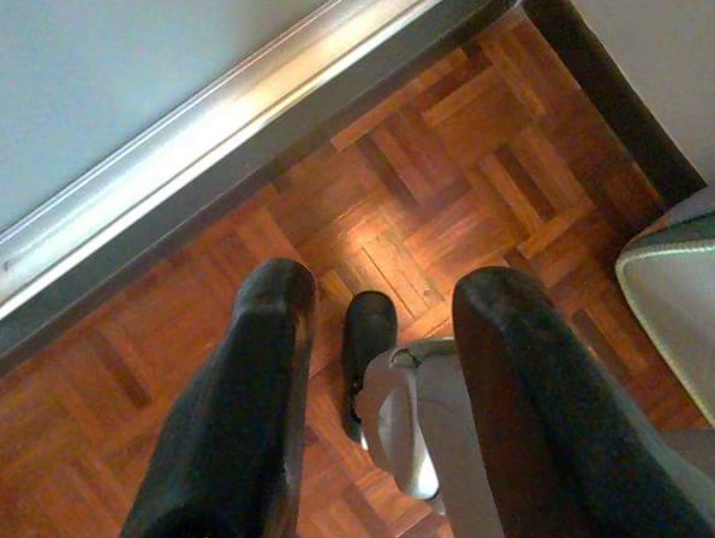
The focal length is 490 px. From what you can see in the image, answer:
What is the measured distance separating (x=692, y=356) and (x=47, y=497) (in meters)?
0.868

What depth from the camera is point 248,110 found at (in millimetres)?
538

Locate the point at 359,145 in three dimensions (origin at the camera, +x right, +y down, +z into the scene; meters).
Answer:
(0.004, -0.169, 0.656)

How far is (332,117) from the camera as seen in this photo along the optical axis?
612mm

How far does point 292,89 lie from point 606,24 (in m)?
0.404

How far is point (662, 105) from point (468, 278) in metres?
0.661

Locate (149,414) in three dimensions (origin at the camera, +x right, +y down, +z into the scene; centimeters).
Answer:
(-27.3, 19.1, 63.0)

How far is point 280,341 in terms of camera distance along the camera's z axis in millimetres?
72

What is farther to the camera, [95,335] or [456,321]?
[95,335]

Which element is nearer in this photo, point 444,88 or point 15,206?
point 15,206

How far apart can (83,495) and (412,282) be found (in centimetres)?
51.7

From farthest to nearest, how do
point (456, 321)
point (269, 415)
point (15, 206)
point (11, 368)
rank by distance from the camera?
point (11, 368), point (15, 206), point (456, 321), point (269, 415)

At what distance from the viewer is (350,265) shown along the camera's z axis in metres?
0.653

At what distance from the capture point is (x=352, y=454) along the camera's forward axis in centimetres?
65.1

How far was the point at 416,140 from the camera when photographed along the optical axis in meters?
0.660

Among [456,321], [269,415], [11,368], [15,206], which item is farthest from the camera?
[11,368]

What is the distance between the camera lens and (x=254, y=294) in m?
0.086

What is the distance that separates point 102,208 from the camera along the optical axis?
0.538 m

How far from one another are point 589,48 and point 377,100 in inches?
11.46

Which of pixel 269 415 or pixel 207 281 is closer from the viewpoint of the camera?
pixel 269 415

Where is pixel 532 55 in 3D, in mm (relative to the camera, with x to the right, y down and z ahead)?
(243, -295, 662)

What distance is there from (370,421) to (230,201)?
1.135 feet

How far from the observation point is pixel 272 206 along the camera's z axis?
647mm
